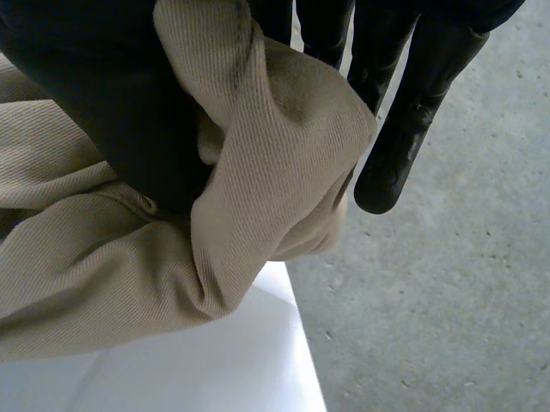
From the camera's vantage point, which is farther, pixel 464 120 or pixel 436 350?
pixel 436 350

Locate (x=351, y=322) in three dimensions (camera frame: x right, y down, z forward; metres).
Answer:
(0.125, 0.187, 0.530)

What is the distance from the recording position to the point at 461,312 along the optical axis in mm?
540

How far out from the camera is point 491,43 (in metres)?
0.450

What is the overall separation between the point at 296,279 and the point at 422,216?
0.682 feet

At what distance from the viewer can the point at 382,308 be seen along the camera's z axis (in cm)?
52.8

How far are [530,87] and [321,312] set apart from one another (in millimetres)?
439

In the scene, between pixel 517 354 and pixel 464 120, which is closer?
pixel 464 120

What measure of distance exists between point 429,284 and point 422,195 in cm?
14.5

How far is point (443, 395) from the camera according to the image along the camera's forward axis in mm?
572

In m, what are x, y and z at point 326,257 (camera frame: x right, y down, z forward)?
(0.082, 0.080, 0.503)

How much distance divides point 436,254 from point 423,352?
170 millimetres

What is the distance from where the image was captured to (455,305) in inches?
21.10

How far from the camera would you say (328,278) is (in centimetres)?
51.1

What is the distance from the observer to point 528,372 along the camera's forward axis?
572 millimetres

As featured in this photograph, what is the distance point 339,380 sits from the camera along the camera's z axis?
55.2 centimetres

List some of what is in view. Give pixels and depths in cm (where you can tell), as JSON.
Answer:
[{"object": "tan garment", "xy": [258, 154]}, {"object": "grey floor", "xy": [447, 301], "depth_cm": 53.4}]
